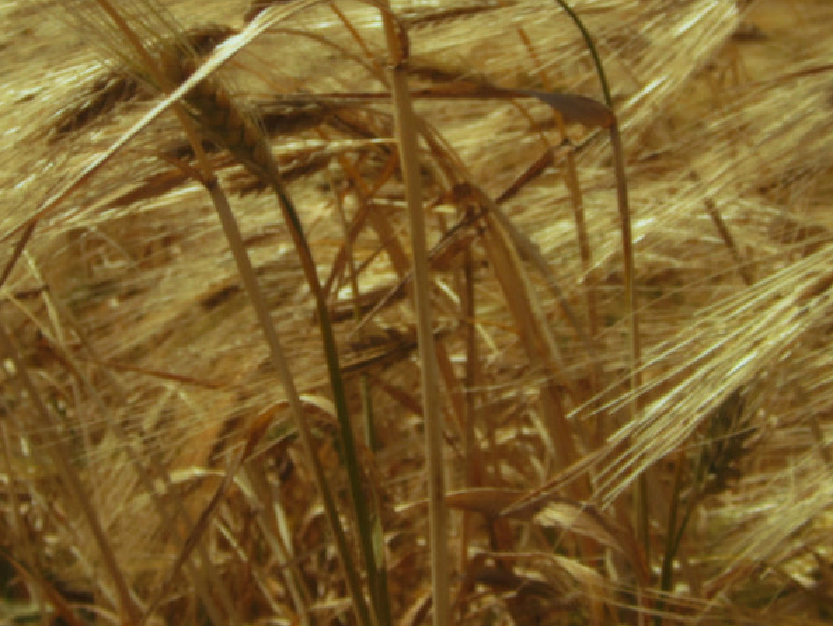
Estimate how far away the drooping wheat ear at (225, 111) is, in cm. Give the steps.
Edges: (161, 44), (269, 181)
Real size ≈ 4.5 cm
Size in the image = √((269 − 161)² + (181 − 44)²) = 174 px
Focal length ≈ 1880 px
Distance from the camera = focal length × real size / size in the image = 1880 × 4.5 / 174 = 48.6 cm
